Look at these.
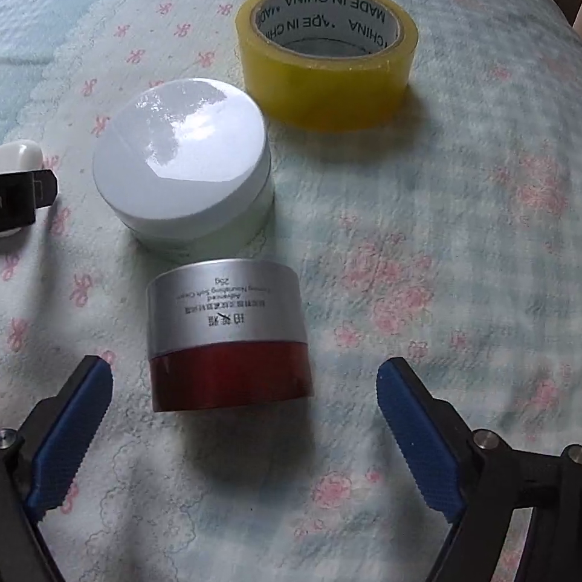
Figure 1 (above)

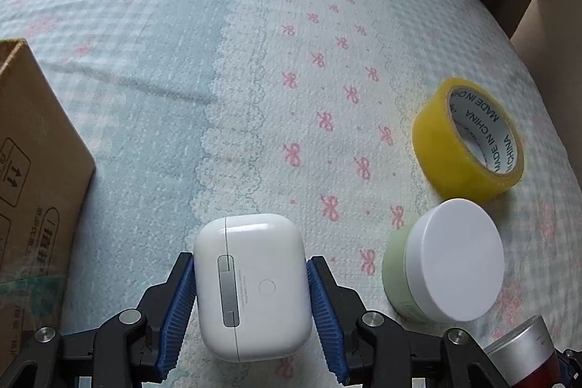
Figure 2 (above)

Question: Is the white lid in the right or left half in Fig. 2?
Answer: right

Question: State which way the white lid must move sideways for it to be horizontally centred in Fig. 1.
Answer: right

